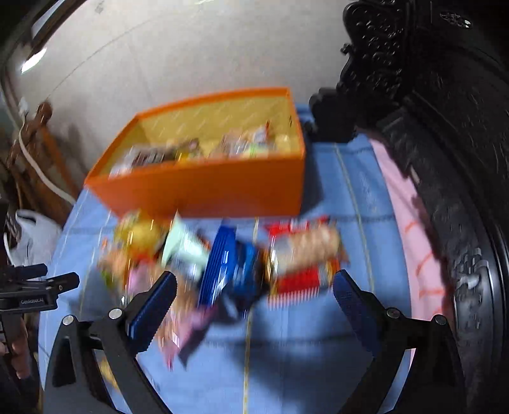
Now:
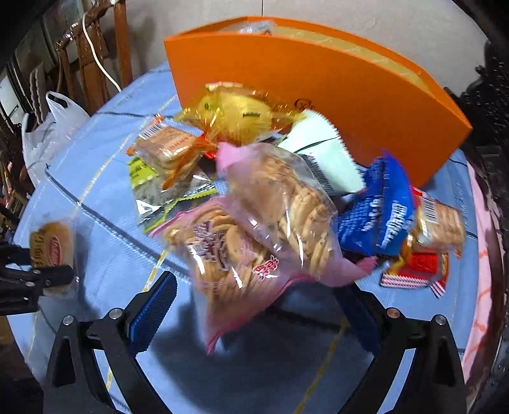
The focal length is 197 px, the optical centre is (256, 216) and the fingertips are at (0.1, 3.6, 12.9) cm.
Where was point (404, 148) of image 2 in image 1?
[267, 196]
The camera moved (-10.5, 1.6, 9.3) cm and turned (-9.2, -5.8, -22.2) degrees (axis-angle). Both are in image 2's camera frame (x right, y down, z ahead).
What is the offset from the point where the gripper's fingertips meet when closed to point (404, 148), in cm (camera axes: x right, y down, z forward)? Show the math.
Match in image 1: (267, 196)
Lens distortion: too large to triangulate
Depth by eye ≈ 14.4 cm
Right of the camera ≈ 14.7 cm
Down from the camera ≈ -6.7 cm
Offset = (right, down, depth) - fingertips = (14.7, -6.7, 14.4) - (0.1, 3.6, 12.9) = (14.6, -10.3, 1.5) cm
Would closing now pinch that exact spot? no
